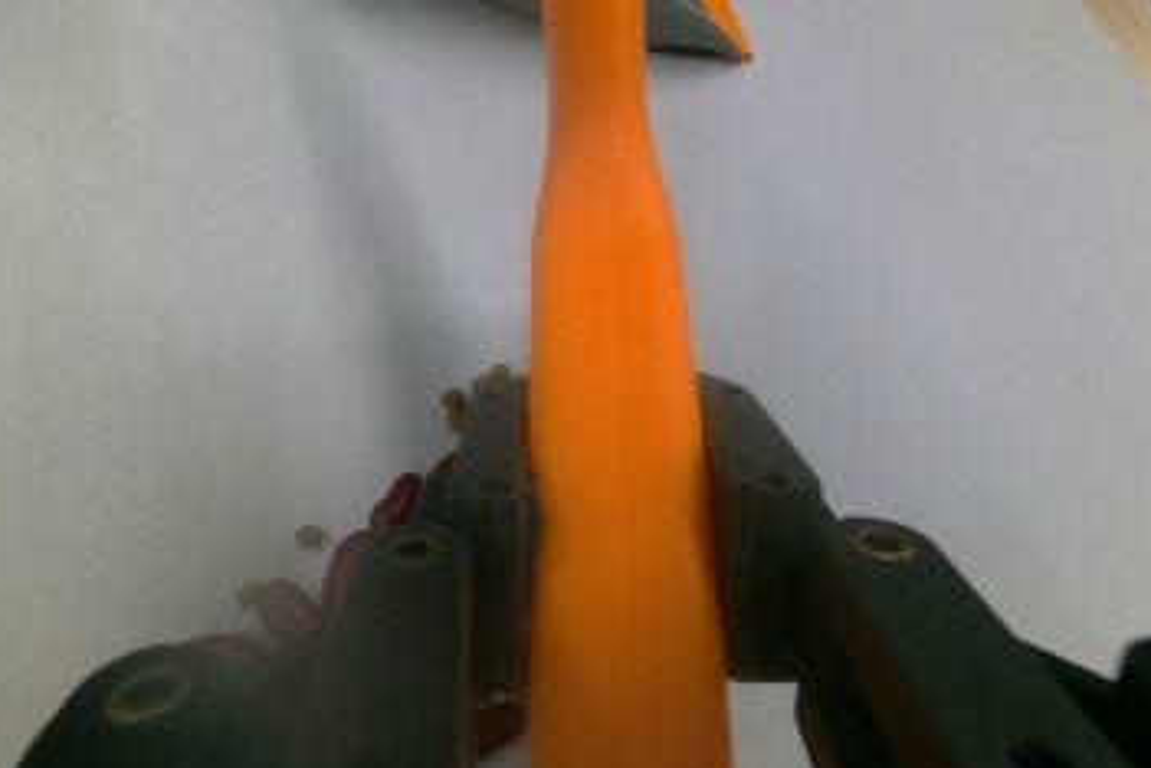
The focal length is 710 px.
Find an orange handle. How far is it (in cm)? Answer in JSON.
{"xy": [627, 697], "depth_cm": 7.2}
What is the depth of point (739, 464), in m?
0.079
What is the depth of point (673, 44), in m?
0.231
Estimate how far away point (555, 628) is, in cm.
7.6
